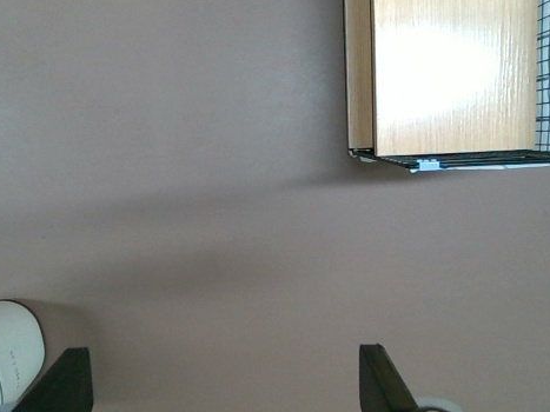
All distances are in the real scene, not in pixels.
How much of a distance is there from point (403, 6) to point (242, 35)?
223mm

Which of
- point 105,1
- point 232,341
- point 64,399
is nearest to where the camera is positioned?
point 64,399

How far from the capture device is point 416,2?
16.50 inches

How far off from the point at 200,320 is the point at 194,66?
34.2 cm

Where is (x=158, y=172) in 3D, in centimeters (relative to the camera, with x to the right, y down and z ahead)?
(-15.4, -4.5, 59.4)

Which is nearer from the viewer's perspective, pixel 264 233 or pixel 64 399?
pixel 64 399

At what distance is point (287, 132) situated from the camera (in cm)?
59.0

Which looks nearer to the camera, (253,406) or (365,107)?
(365,107)

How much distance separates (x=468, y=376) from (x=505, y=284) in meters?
0.140

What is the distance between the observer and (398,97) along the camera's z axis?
43.2 cm

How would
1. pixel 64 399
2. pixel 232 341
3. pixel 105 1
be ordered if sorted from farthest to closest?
pixel 232 341
pixel 105 1
pixel 64 399

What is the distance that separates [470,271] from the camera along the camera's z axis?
0.626 m

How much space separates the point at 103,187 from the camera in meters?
0.595

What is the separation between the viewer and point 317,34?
0.571 meters

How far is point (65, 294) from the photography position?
61.7cm

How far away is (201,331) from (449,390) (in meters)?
0.356

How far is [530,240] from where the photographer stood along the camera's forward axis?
621 millimetres

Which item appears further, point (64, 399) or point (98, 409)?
point (98, 409)

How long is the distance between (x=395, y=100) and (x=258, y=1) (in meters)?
0.246

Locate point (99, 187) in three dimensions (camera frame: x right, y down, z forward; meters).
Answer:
(-0.234, -0.025, 0.595)

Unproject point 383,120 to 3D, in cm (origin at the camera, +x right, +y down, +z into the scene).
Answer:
(10.3, -8.2, 43.4)

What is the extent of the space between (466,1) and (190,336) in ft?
1.706

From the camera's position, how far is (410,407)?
0.106 metres
